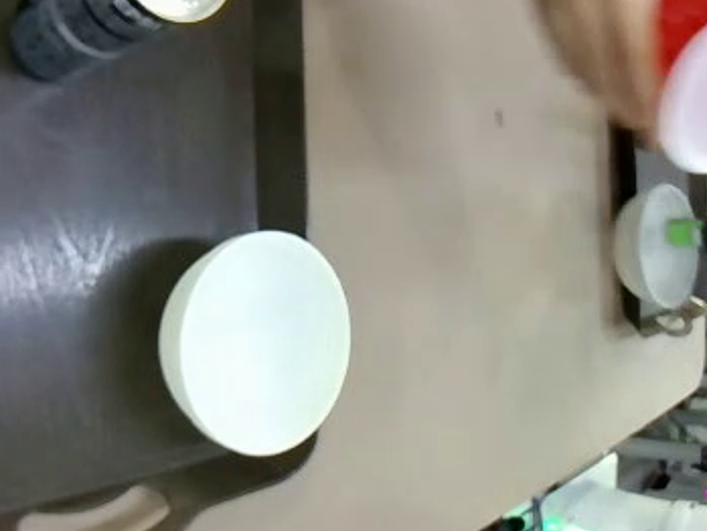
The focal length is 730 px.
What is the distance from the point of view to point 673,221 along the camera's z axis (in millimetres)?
799

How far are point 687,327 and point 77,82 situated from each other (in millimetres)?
838

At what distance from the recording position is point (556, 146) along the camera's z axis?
2.270ft

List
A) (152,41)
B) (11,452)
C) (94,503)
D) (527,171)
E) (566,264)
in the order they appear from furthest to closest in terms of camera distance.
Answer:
(566,264) > (527,171) > (152,41) > (94,503) > (11,452)

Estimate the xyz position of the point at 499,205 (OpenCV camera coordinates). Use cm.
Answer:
(12.4, -5.2, 61.9)

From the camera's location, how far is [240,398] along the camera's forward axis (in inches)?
14.19

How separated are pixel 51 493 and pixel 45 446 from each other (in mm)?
24

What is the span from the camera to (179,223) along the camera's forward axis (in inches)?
15.27

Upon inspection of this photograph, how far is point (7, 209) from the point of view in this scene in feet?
1.042

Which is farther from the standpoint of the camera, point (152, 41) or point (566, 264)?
point (566, 264)

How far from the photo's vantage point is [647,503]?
0.954m

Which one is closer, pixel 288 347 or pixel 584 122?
pixel 288 347

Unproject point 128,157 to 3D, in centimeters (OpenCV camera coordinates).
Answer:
(-11.6, -5.6, 36.5)

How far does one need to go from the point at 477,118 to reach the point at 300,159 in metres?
0.225

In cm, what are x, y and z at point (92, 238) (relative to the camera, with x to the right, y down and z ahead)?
(-13.0, -1.5, 35.0)

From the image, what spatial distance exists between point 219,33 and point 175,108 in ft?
0.182

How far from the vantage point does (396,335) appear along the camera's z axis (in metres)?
0.522

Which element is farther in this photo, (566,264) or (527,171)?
(566,264)

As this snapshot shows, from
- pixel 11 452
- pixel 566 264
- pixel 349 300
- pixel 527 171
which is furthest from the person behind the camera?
pixel 566 264

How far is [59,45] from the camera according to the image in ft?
0.951

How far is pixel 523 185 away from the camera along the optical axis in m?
0.648

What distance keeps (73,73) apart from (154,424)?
0.184m

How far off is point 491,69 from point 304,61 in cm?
21.7
